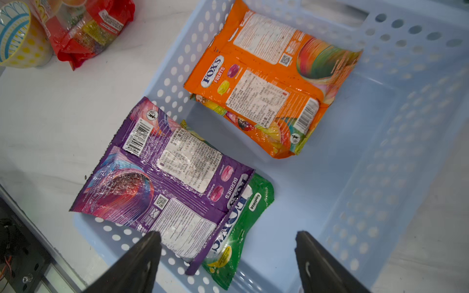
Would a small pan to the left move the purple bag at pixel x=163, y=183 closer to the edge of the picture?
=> no
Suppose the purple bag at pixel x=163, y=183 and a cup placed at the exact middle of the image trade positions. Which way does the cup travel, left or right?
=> left
